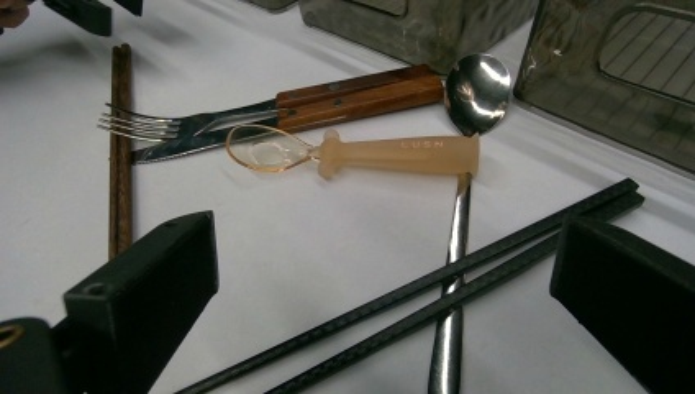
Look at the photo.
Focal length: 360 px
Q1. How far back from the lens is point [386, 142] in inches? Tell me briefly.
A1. Estimated at 6.9 inches.

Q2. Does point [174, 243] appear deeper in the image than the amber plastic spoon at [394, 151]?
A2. no

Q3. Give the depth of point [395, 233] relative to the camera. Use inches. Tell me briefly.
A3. I'd say 6.2 inches.

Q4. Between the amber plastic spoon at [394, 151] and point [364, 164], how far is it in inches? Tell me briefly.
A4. Straight line: 0.7 inches.

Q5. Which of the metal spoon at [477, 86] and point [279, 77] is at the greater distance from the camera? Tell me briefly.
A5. That's point [279, 77].

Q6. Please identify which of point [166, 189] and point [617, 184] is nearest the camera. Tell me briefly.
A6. Point [617, 184] is in front.

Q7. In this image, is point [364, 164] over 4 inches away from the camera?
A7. yes

